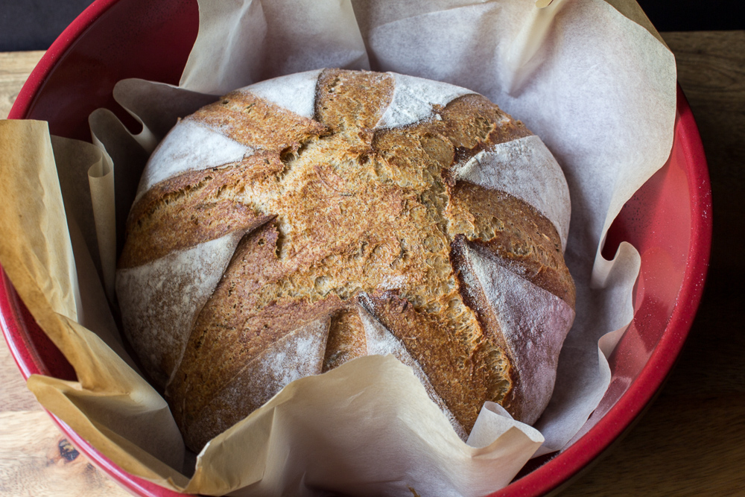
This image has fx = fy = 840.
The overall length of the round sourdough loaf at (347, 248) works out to 210 millimeters.
